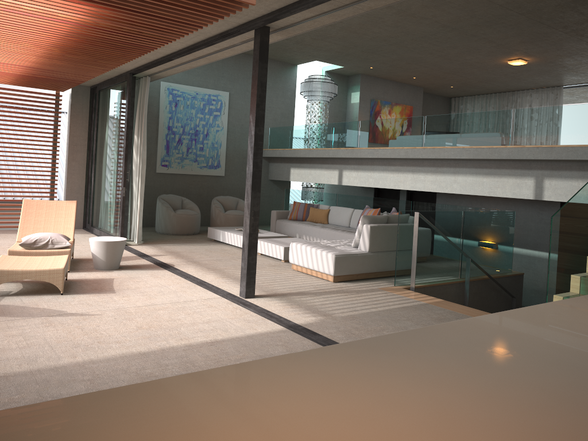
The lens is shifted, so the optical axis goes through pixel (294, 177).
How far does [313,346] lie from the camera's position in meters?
4.12

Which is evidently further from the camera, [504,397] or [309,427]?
[504,397]

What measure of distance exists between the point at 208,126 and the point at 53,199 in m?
3.77

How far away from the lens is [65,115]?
59.6ft

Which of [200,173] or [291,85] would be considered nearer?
[200,173]

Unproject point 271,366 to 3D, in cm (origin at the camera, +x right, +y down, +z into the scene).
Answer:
(-5, 45, 122)

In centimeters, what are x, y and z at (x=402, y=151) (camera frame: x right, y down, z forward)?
(196, -47, 912)

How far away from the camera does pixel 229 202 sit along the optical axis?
11.4 m

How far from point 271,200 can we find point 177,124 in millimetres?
3210

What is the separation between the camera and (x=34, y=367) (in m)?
3.38

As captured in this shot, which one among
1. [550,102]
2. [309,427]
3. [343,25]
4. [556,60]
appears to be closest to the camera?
[309,427]

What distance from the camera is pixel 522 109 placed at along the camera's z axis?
7.53m

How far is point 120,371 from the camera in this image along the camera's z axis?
340 centimetres

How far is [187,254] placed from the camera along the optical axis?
8.05 metres

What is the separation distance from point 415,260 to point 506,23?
523cm

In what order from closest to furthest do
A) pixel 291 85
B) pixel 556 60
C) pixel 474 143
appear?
pixel 474 143 → pixel 556 60 → pixel 291 85

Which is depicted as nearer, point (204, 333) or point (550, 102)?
point (204, 333)

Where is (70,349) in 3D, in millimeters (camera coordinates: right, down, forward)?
(-1644, 1268, 3739)

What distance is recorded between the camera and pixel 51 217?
23.2 feet

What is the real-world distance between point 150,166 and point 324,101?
16.4 ft

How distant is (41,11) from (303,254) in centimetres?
425

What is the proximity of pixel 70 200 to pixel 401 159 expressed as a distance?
22.0ft

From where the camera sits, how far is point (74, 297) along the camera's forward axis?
17.1 feet
